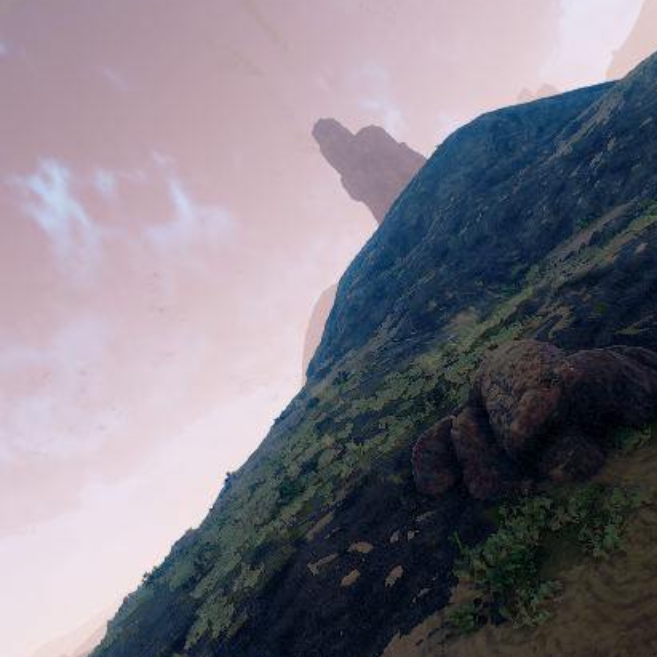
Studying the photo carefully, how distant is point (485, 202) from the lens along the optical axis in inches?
1380

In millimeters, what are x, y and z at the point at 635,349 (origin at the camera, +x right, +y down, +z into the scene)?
(6551, 476, 10505)

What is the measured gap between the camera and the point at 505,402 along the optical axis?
1057cm

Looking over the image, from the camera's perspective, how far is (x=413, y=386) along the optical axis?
18.8m

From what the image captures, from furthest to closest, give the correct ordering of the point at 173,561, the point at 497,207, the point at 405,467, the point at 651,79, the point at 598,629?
1. the point at 497,207
2. the point at 651,79
3. the point at 173,561
4. the point at 405,467
5. the point at 598,629

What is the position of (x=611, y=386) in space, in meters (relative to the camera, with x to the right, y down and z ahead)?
(5.45, 1.13, 9.44)

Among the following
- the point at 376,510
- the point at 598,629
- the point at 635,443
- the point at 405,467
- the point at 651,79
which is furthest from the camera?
the point at 651,79

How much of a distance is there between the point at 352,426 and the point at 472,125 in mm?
36936

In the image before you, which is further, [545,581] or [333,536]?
[333,536]

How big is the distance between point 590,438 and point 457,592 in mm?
3952

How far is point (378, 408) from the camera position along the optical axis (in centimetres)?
1892

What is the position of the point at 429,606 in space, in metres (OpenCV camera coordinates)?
(1.85, 5.09, 8.81)

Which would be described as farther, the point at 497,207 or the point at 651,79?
the point at 497,207

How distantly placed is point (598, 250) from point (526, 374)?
11.1m

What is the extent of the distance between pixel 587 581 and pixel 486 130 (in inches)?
1700

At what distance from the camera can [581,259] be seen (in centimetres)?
1936

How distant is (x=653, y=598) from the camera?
18.5 ft

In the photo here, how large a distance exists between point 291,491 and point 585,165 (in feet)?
76.0

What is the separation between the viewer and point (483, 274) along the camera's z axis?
28.4m

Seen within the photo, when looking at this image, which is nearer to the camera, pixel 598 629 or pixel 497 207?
pixel 598 629

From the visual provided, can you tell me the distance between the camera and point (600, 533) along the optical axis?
735 cm

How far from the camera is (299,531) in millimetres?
13430

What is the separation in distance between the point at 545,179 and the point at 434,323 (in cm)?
1119
